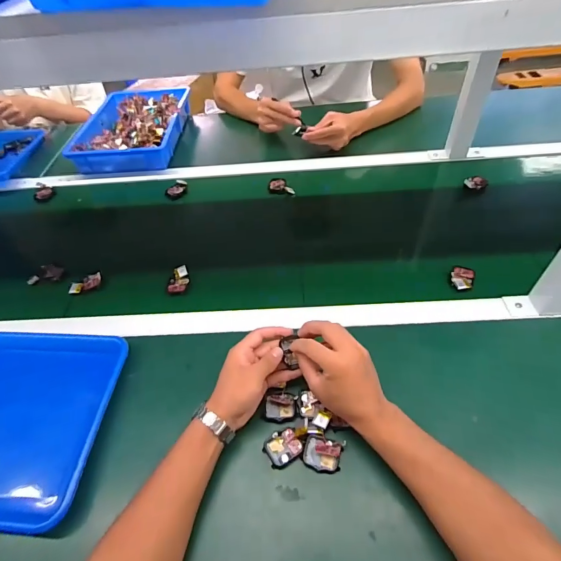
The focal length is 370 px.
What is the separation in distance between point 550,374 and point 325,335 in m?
0.31

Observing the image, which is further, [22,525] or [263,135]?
[263,135]

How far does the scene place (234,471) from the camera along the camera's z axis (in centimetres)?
44.5

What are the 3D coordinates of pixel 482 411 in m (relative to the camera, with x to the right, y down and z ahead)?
(0.281, 0.182, 0.511)

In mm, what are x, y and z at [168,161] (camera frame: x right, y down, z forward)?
(-265, -281, 867)

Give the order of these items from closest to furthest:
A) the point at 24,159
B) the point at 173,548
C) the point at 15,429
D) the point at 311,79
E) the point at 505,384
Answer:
the point at 173,548 < the point at 505,384 < the point at 15,429 < the point at 24,159 < the point at 311,79

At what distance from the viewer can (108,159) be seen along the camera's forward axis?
0.85 m

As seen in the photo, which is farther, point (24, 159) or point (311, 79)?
point (311, 79)

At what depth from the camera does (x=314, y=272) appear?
2.075 feet

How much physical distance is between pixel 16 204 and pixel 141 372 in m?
0.56

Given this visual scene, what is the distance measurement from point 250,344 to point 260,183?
0.49 metres

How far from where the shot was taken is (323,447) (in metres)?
0.45

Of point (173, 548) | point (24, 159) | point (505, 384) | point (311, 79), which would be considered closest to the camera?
point (173, 548)

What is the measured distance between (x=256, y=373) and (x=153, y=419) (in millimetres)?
198

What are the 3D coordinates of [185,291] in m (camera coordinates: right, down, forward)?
(-0.164, 0.020, 0.637)

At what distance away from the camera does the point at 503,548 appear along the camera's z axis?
324mm

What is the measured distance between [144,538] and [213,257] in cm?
56.0

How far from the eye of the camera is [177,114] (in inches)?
36.56

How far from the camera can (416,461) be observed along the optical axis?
1.247 feet

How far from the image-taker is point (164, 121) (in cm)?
92.3

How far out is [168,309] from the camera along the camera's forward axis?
2.003ft

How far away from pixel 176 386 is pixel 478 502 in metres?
0.41

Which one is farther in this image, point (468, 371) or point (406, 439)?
point (468, 371)
